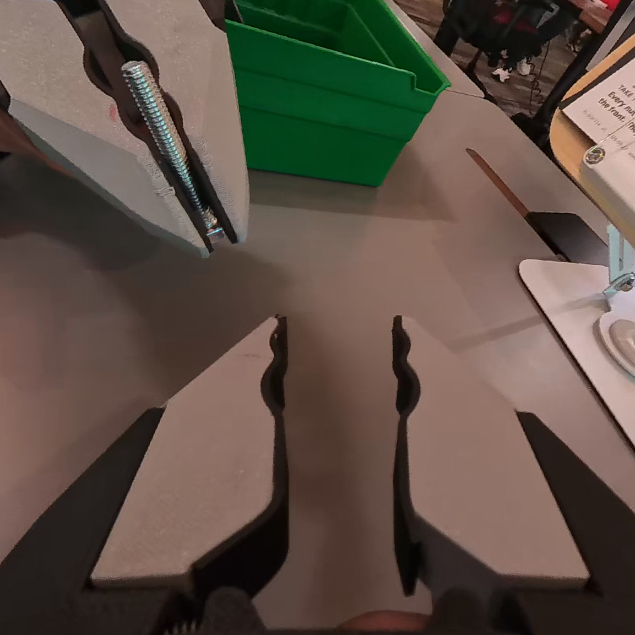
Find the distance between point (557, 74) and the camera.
approx. 436.1 centimetres
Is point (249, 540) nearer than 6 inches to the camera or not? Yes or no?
yes
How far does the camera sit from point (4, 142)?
approx. 23.4 centimetres
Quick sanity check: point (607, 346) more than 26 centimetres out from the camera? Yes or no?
yes
